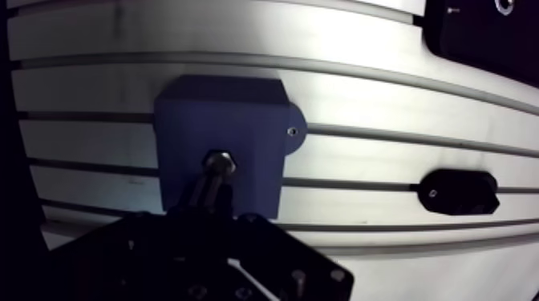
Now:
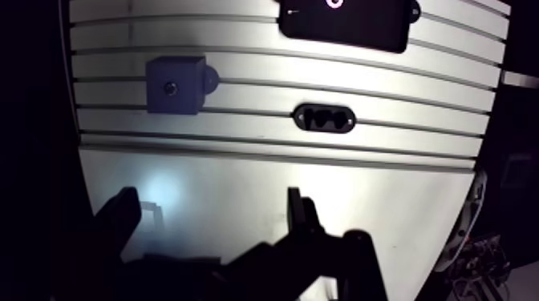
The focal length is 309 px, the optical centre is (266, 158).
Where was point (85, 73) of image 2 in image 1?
[38, 103]
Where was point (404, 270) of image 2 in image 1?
out of view
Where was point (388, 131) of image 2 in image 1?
[519, 199]
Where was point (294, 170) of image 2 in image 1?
[402, 267]
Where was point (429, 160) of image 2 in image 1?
out of view
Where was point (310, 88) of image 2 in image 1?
[444, 144]
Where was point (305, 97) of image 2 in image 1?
[437, 159]
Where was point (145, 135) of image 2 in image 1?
hidden
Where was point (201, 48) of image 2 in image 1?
[268, 60]
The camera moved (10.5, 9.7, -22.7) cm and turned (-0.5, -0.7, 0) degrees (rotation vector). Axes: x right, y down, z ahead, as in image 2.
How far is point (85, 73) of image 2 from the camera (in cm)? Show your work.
In image 1: (38, 103)
Lens distortion: too large to triangulate
Depth by eye ~ 45.6 cm
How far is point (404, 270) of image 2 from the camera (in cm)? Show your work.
In image 1: out of view, so can't triangulate
Depth by eye ~ 64.4 cm
